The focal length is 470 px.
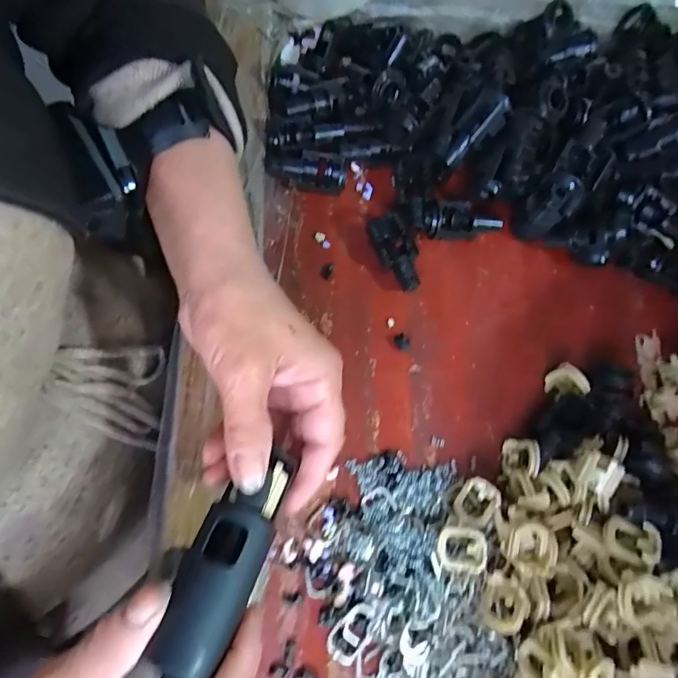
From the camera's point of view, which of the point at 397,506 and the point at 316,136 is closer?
the point at 397,506

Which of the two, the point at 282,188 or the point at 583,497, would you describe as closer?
the point at 583,497

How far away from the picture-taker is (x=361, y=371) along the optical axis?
0.304 metres

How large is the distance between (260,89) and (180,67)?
0.148 metres

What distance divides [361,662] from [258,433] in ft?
0.500

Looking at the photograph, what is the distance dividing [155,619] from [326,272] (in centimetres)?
21.4

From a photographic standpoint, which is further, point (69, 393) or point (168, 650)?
point (69, 393)

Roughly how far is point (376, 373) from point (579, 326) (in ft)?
0.508

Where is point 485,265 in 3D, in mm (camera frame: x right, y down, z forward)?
(106, -53, 337)

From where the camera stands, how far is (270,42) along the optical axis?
14.06 inches

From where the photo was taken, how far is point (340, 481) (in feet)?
0.919

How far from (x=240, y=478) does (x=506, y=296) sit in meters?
0.228

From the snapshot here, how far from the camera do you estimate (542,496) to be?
0.269 metres

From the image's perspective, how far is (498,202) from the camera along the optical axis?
0.338 m

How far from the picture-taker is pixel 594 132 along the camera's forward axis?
31.9 cm

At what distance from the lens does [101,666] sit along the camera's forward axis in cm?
16.2

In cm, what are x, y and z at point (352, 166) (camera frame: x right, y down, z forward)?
(1.0, -12.7, 34.3)

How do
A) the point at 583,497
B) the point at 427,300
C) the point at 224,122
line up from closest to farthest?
the point at 224,122 < the point at 583,497 < the point at 427,300

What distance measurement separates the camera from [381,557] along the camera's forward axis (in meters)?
0.259

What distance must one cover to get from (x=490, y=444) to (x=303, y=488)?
0.143m

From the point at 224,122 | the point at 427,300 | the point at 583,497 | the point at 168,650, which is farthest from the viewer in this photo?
the point at 427,300

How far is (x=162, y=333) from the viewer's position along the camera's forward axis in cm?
30.0

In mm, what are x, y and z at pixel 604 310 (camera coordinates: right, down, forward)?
(195, -21, 343)
